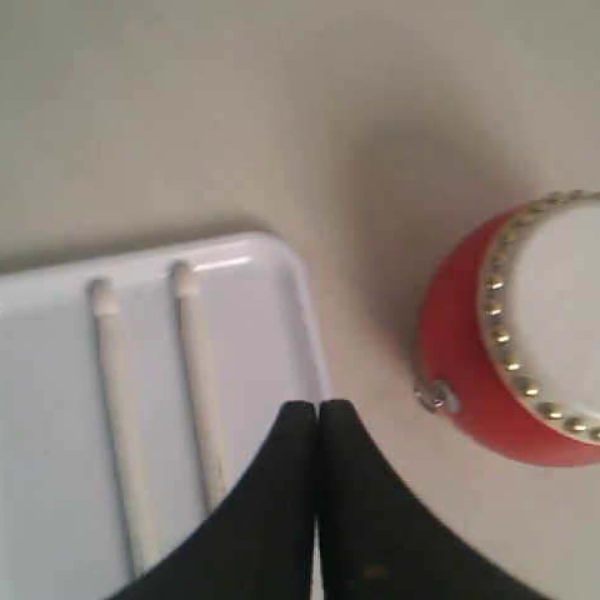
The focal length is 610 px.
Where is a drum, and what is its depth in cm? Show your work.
Pixel: (464, 351)
Edge pixels: (565, 191), (565, 466)
Size in the image = 466 - 191 = 275 px
Real size ≈ 13.3 cm
Distance = focal length * real size / size in the image = 610 * 13.3 / 275 = 29.5 cm
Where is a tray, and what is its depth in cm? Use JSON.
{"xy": [1, 475], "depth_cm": 31.5}
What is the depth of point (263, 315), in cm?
36.0
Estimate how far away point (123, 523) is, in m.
0.32
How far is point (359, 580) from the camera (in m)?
0.06
